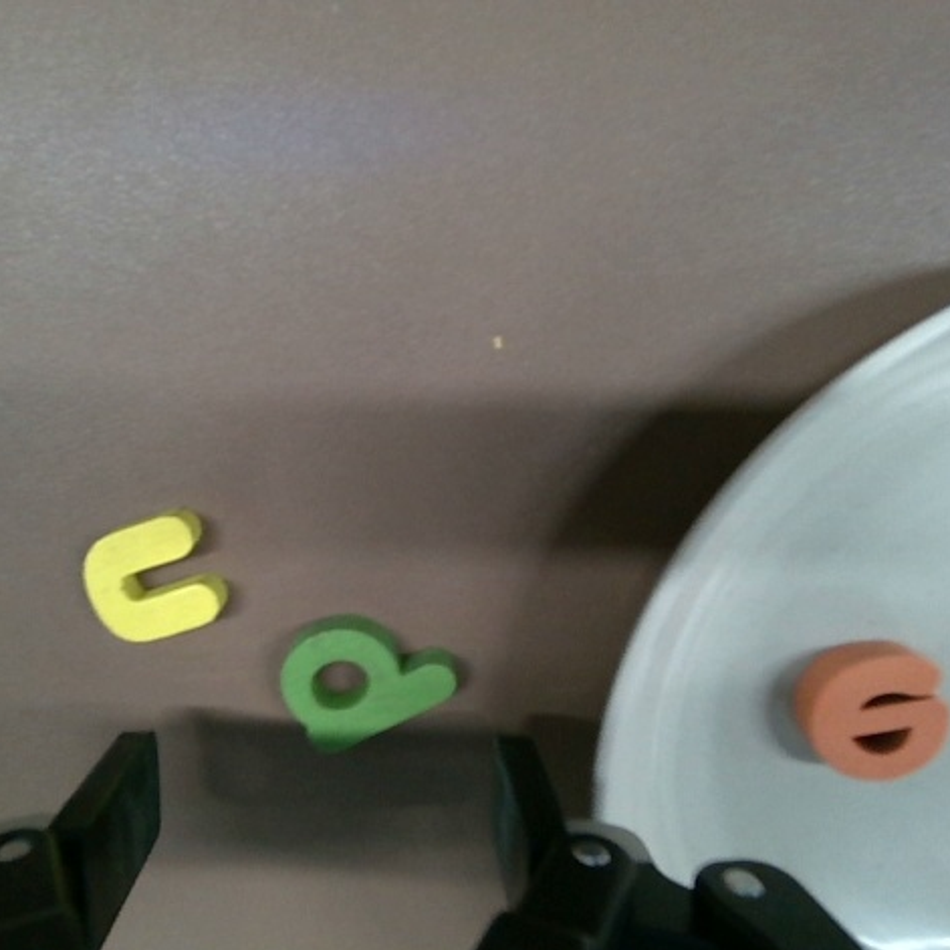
Q: What is the distance between the camera and the plate at (872,523)? (Unit: millimetres) Number only.
A: 143
Q: Relative to the gripper's current aim, how far over and up or down is the plate at (872,523)? (Unit: millimetres) Number only. Positive means left and down.
A: [-101, -55]
